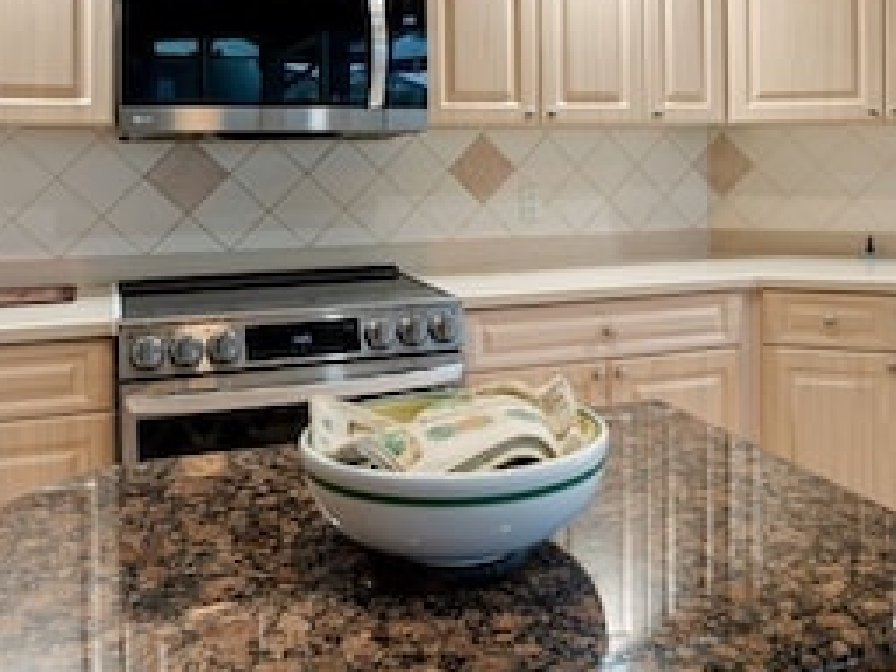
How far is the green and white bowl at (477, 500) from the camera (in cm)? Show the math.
Edge pixels: (303, 475), (608, 462)
Actual size ≈ 28.2 cm
Size in the image = √((608 − 303)² + (475 − 462)²) = 305 px
Focal length ≈ 1060 px
Distance from the camera = focal length × actual size / size in the image = 1060 × 28.2 / 305 = 98.0 cm
